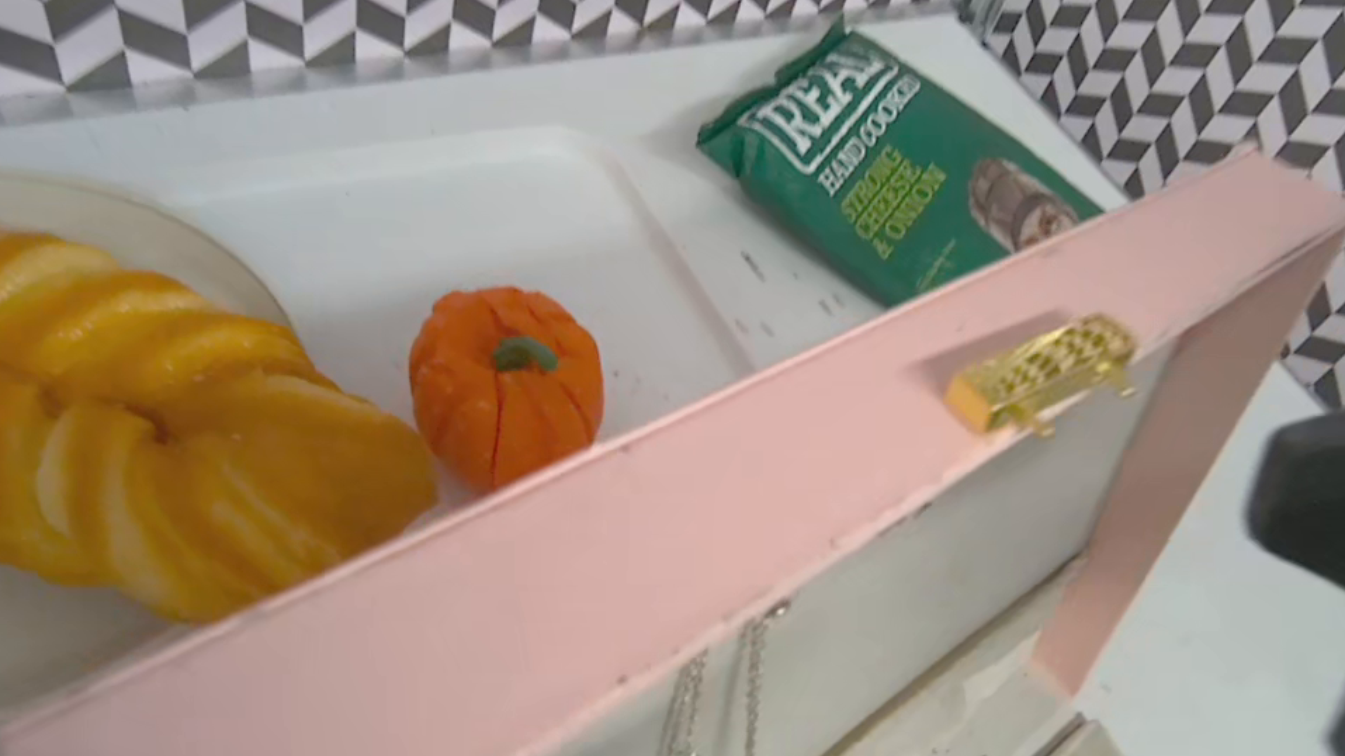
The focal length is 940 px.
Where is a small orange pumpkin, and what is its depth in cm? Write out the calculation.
Pixel: (503, 368)
Endpoints: (414, 399), (601, 372)
Apparent size = √((601 - 414)² + (399 - 372)²) = 189 px
Real size ≈ 6.9 cm
Distance from the camera = focal length × real size / apparent size = 940 × 6.9 / 189 = 34.3 cm
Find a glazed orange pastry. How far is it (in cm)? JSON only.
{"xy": [26, 398], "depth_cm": 26.7}
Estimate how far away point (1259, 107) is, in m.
0.629
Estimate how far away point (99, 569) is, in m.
0.254
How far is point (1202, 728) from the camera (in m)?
0.421
